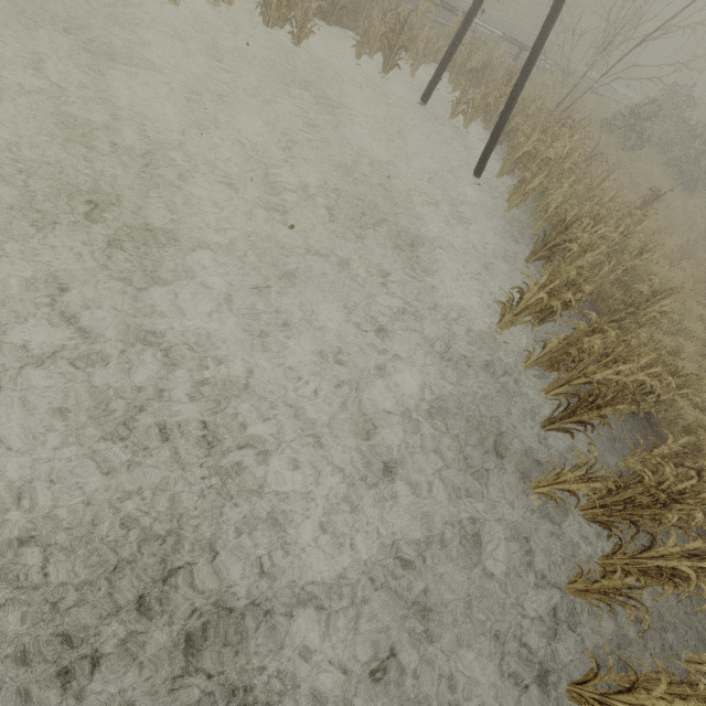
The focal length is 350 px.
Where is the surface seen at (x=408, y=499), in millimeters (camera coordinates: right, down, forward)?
(776, 2035, 4914)

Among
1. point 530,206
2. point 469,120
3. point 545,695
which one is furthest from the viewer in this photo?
point 469,120

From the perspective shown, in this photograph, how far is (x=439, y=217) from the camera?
9.01 m

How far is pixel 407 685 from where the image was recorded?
3848mm

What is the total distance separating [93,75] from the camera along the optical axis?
23.0 ft

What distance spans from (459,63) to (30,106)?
1412 cm

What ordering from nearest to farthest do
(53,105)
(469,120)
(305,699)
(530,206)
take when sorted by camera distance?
(305,699)
(53,105)
(530,206)
(469,120)

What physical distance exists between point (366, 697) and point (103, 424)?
4103 millimetres

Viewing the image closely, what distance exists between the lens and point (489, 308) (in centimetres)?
782

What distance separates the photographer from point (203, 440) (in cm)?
434

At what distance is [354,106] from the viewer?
1047 centimetres

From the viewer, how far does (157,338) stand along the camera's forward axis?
15.7 ft

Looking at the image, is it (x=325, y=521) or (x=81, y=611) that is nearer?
(x=81, y=611)

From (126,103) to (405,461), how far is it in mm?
8549

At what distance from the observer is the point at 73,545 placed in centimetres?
344

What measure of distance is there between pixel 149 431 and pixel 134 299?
6.46ft

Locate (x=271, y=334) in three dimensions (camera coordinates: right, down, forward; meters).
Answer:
(-1.26, -0.28, 5.46)

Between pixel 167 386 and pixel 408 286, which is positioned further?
pixel 408 286

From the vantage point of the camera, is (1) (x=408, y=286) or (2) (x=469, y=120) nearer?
(1) (x=408, y=286)

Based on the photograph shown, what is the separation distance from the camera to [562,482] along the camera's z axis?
17.0 ft

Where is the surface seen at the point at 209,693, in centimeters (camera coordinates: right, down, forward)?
(-133, 315, 327)

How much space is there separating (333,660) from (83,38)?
469 inches

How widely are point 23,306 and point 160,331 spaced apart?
1.55 m
